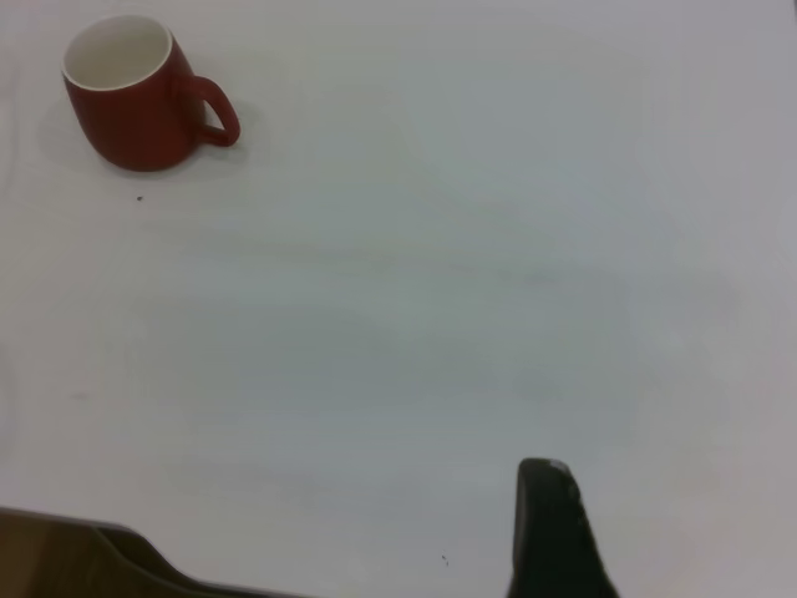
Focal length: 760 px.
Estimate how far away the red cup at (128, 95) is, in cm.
55.4
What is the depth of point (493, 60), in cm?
65.4
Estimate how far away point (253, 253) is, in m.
0.565
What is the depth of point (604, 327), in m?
0.524
